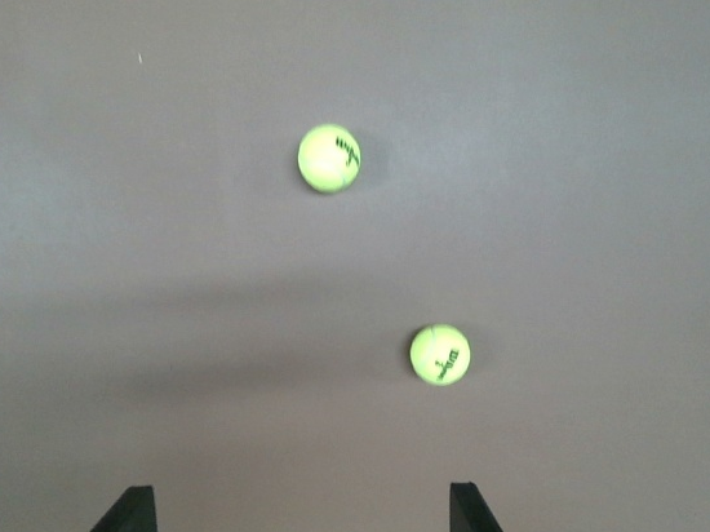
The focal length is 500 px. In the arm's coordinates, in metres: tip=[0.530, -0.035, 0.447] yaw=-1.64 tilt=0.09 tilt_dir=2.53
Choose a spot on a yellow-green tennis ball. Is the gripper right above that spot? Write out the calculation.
Yellow-green tennis ball: at (328, 150)
Going straight down, the gripper lands at: (341, 288)
Offset right in the image ≈ -0.011 m
Offset up in the image ≈ 0.154 m
Image right, in the arm's axes = (cos(yaw), sin(yaw)) = (cos(-1.64), sin(-1.64)) = (-0.069, -0.998)
Image up, in the arm's axes = (-sin(yaw), cos(yaw)) = (0.998, -0.069)
Move = offset right * image right + offset up * image up = -0.011 * (-0.069, -0.998) + 0.154 * (0.998, -0.069) = (0.154, 0.000) m
Target = tip + move = (0.530, -0.035) + (0.154, 0.000) = (0.684, -0.035) m
Length of the move = sqrt(0.154^2 + 0.000^2) = 0.154 m
Lined up (within 0.02 m)? 0.154 >= 0.02, so no
